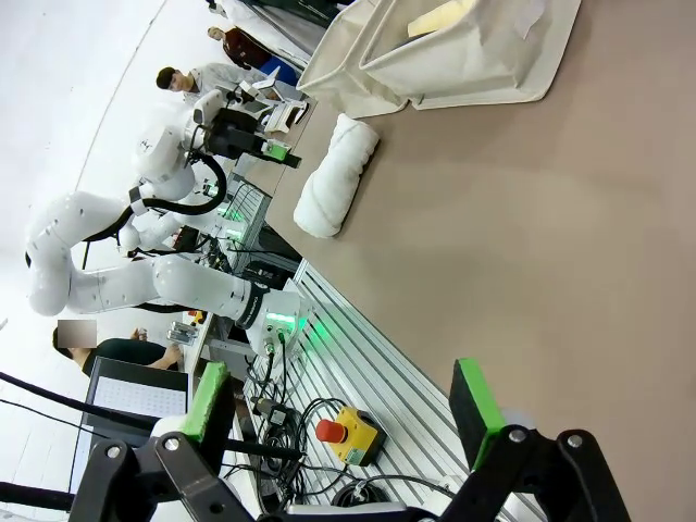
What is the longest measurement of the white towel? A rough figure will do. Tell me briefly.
I make the white towel about 208 mm.
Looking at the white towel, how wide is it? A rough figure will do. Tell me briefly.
Looks like 74 mm.
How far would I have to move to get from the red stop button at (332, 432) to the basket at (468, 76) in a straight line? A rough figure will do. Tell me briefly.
Looks like 549 mm.
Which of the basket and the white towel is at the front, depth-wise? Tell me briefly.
The basket is nearer.
